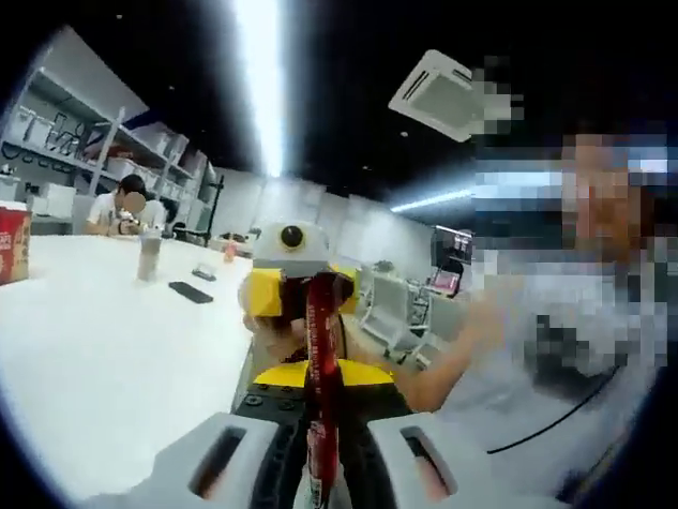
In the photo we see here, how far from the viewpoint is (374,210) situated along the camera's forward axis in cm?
519.1

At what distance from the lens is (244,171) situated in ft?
16.222

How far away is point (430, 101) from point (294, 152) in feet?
9.440

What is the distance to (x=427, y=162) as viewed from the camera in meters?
3.009

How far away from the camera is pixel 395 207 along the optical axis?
526.2 centimetres

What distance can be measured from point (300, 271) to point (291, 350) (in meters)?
0.083

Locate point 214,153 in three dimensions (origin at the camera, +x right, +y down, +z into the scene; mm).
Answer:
(-2845, -2342, 4267)

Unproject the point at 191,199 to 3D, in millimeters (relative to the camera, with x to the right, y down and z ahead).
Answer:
(-3218, -1211, 4069)

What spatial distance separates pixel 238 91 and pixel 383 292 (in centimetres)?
295.2

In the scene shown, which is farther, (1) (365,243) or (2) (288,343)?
(1) (365,243)

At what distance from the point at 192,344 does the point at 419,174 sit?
3.878 metres

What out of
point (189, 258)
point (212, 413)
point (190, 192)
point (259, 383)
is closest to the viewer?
point (259, 383)

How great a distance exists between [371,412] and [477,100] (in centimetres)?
221.3

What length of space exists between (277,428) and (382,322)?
80.93 inches

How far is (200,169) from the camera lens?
4.101 metres

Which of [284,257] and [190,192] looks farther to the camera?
[190,192]

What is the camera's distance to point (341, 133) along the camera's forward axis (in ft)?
9.593

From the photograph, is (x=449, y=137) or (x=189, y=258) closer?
(x=189, y=258)

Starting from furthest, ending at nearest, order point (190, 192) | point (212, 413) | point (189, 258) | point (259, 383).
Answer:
point (190, 192)
point (189, 258)
point (212, 413)
point (259, 383)

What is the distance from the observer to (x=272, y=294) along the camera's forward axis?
0.126m

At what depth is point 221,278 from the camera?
93.7 cm

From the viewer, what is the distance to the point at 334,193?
514.0 cm

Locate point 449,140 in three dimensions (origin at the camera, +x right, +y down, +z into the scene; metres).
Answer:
(1.368, -1.398, 2.289)
